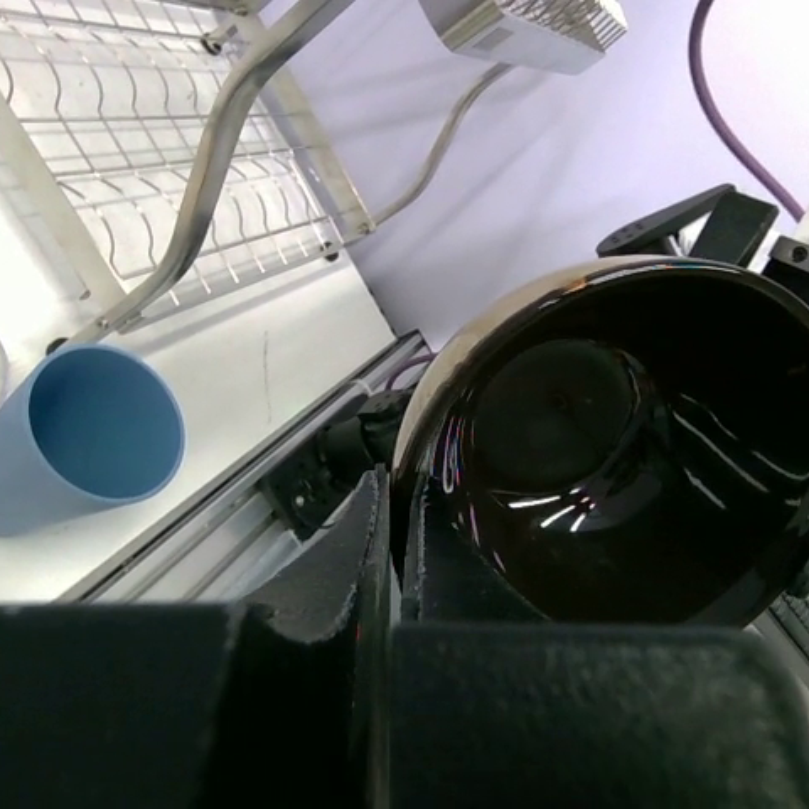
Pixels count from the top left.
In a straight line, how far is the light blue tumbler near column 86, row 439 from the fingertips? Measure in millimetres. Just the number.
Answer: 328
